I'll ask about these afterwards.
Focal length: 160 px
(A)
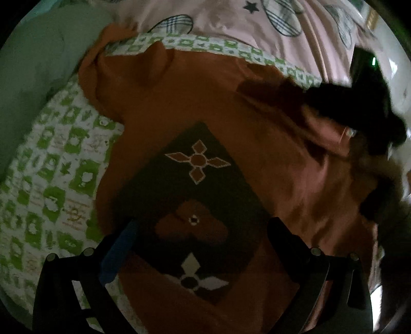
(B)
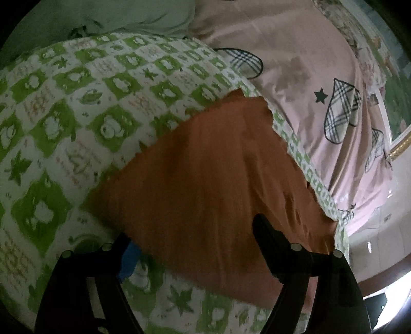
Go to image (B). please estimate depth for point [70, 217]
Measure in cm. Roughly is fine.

Its depth is about 7 cm.

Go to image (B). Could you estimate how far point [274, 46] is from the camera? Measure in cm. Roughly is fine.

Close to 26 cm.

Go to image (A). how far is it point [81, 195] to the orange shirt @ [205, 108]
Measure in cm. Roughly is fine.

~20 cm

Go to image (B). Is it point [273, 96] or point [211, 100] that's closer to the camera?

The nearer one is point [211, 100].

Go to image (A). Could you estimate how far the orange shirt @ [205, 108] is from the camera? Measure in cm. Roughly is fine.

Somewhere near 22 cm.

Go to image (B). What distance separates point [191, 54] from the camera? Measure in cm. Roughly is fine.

Approximately 25 cm.

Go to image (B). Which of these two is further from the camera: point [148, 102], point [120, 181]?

Point [148, 102], I'd say.

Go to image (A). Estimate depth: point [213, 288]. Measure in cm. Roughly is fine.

12 cm, roughly.

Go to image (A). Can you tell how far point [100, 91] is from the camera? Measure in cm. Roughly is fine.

20 cm.

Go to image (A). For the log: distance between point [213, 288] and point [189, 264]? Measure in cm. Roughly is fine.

Approximately 3 cm.

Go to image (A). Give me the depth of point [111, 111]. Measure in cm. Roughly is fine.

19 cm.

